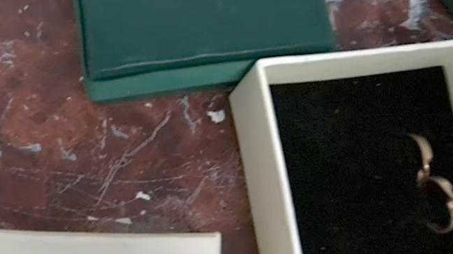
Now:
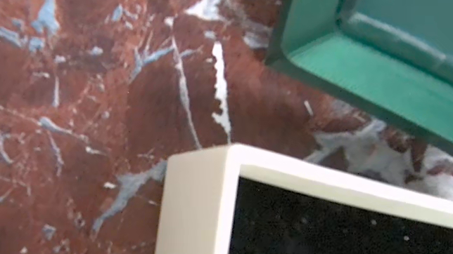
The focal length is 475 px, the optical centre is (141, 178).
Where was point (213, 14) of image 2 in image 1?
[414, 26]
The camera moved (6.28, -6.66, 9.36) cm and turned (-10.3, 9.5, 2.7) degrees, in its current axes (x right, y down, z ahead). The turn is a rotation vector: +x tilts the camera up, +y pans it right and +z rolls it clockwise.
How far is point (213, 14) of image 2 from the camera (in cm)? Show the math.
Same point in image 1: (414, 26)
Lens distortion: small, but non-square pixels can throw off triangulation
Estimated depth ~ 11.3 cm
